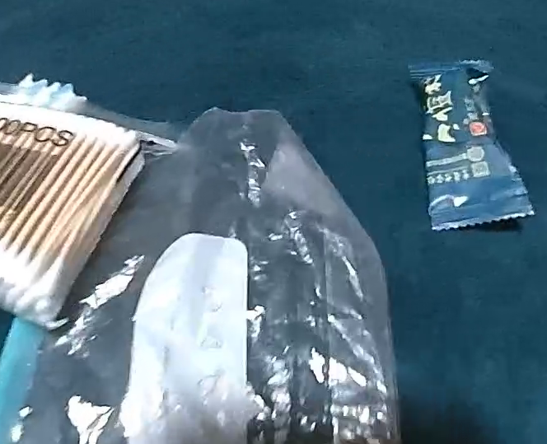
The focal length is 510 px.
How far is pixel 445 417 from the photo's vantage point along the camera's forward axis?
0.128m

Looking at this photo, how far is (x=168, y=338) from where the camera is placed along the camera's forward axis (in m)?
0.131

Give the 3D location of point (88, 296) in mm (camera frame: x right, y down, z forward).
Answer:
(-55, 21, 143)

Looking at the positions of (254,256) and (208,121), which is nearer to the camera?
(254,256)

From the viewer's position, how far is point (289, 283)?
14.2 cm

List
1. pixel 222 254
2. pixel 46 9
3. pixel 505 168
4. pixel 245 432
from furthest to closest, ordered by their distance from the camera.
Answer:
pixel 46 9, pixel 505 168, pixel 222 254, pixel 245 432

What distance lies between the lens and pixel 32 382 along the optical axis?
12.7 cm

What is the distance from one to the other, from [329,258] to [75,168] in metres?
0.085

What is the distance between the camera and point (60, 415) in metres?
0.121

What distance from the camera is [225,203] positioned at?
0.157 meters

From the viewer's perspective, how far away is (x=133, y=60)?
0.731 ft

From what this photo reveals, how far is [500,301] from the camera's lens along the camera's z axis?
15.0cm

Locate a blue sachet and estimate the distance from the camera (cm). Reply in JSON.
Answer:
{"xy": [468, 147], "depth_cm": 17.2}

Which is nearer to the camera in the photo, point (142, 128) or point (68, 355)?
point (68, 355)

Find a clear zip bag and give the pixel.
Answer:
[252,392]

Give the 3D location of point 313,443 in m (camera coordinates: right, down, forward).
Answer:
(0.010, 0.056, 0.120)

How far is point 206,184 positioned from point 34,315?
2.63 inches

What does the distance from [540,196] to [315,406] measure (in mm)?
122

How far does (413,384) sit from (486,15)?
0.716 ft
